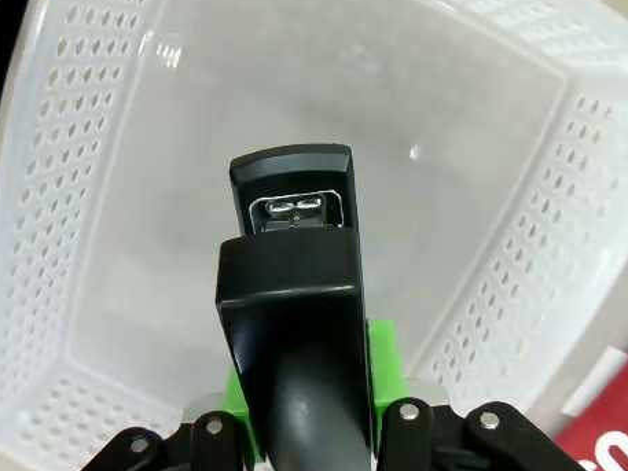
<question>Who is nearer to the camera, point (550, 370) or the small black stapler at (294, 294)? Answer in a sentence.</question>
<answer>Depth-wise, of point (550, 370) and the small black stapler at (294, 294), the nearer is the small black stapler at (294, 294).</answer>
